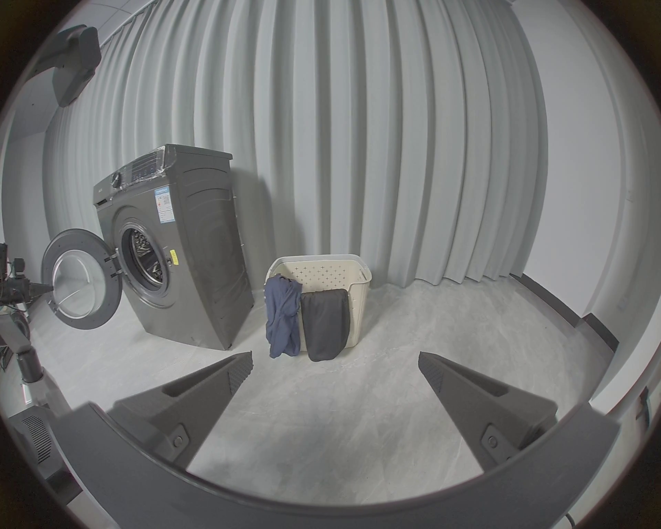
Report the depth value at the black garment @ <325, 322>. 59.1cm
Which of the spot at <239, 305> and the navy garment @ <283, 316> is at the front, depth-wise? the navy garment @ <283, 316>
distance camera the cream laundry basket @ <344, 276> 85.0cm
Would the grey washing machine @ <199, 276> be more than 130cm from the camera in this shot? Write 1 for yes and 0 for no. 0
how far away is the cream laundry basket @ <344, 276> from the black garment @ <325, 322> 30.7cm
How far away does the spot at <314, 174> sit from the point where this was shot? 85.3cm
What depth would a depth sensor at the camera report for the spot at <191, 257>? 51.0cm
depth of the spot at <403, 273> 112.9cm
